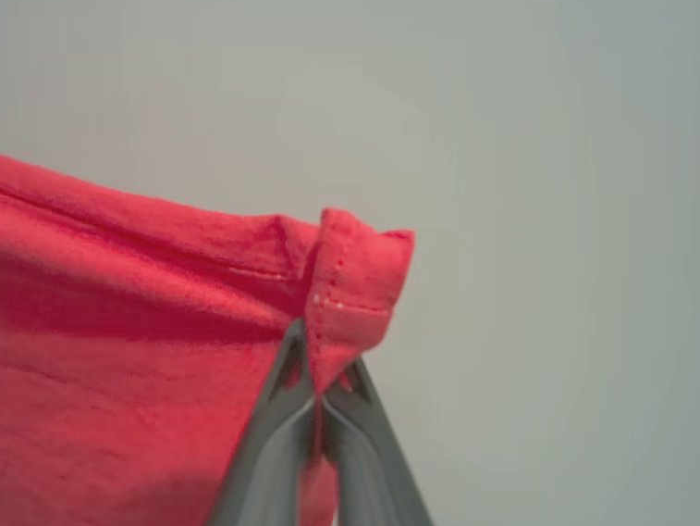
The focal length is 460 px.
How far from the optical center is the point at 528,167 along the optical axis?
26.7cm

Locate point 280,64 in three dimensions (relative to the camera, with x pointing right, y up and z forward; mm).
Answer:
(-36, 102, 237)

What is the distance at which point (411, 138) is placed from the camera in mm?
248

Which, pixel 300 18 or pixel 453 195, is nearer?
pixel 300 18

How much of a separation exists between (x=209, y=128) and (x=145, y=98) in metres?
0.039

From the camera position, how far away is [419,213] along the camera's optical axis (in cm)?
26.4

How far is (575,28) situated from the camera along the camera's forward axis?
0.821 ft

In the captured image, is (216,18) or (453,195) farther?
(453,195)

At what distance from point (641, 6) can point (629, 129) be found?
0.215 ft

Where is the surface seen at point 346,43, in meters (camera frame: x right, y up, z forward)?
(-0.003, 0.113, 0.240)

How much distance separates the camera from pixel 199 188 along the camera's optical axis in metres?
0.247

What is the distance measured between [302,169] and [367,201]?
0.128 feet

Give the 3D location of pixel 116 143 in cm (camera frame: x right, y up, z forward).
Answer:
(-13.3, 6.8, 24.8)

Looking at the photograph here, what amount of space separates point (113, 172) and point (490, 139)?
213 millimetres

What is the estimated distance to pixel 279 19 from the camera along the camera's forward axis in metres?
0.234

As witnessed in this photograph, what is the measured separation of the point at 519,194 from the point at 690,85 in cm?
9.7

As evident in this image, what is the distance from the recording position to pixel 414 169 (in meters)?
0.253

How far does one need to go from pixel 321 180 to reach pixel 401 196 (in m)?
0.045

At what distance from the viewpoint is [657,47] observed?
254 millimetres

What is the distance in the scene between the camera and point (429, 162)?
25.3 centimetres
